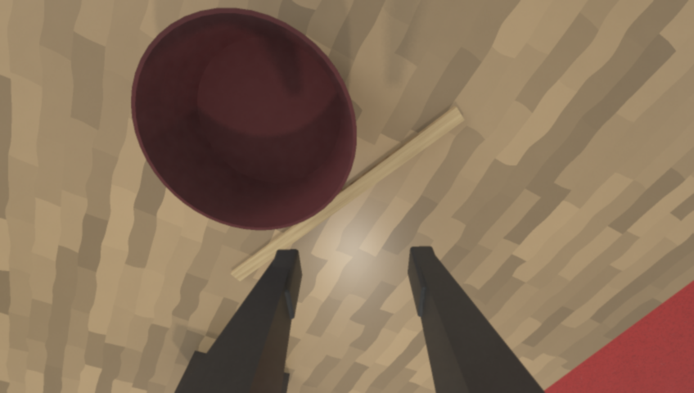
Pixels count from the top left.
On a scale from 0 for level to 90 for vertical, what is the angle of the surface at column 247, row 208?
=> 85°.
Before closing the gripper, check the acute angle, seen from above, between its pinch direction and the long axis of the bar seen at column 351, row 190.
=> 37°.
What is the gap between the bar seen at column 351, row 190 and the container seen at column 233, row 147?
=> 1.8 cm.
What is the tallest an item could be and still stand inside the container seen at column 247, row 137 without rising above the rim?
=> 4.0 cm.
